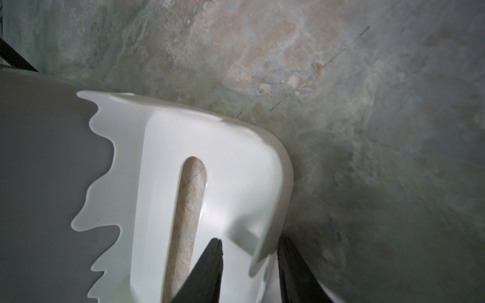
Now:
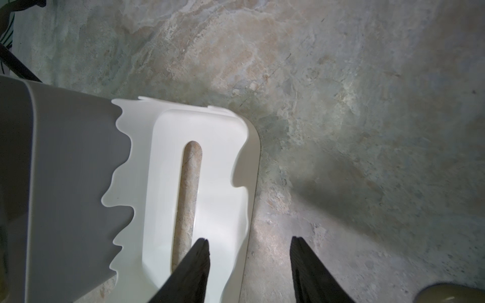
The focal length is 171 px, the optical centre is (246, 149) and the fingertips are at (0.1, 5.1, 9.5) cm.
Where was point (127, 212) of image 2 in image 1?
[111, 233]
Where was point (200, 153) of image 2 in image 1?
[205, 173]
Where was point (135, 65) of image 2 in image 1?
[126, 43]
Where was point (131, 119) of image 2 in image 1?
[111, 120]
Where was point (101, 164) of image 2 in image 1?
[74, 174]
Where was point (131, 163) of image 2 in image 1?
[115, 175]
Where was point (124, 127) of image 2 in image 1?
[101, 129]
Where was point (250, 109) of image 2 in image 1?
[286, 118]
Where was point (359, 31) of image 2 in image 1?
out of view
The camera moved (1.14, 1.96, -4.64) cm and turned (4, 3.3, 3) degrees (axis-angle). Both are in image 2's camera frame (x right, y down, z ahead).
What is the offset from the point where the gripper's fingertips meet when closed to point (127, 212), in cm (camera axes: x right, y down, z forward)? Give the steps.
In image 1: (111, 233)
Lens distortion: small
With the camera's turn undone = (111, 233) rotated by (-4, -3.3, -3) degrees = (94, 261)
Parallax in y = 261 - 212 = 49 px
Pixels from centre = 261 - 149 = 112 px
Depth = (focal length * move down - pixels from centre * move ahead) / parallax = (171 * 1.96 - 112 * (-4.64)) / 49 = (335.16 - (-519.68)) / 49 = 854.84 / 49 = 17.4 cm
Right of the camera ~ -12.2 cm
Down from the camera ~ 6.1 cm
From the fingertips = (right, down, depth) - fingertips = (-12.2, 6.1, 17.4) - (0.1, 5.1, 9.5) = (-12.3, 1.0, 7.9) cm
Would closing now pinch that exact spot? no
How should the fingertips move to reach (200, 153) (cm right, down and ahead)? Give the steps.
In image 1: (205, 173)
Lens distortion: small
With the camera's turn undone = (205, 173) rotated by (-4, -3.3, -3) degrees = (195, 188)
Parallax in y = 188 - 153 = 35 px
Pixels from centre = 188 - 149 = 39 px
Depth = (focal length * move down - pixels from centre * move ahead) / parallax = (171 * 1.96 - 39 * (-4.64)) / 35 = (335.16 - (-180.96)) / 35 = 516.12 / 35 = 14.7 cm
Right of the camera = (x - centre x) * depth / focal length = (200 - 246) * 14.7 / 171 = -4.0 cm
Down from the camera = (y - centre y) * depth / focal length = (153 - 149) * 14.7 / 171 = 0.3 cm
From the fingertips = (right, down, depth) - fingertips = (-4.0, 0.3, 14.7) - (0.1, 5.1, 9.5) = (-4.1, -4.8, 5.2) cm
Would closing now pinch that exact spot? no
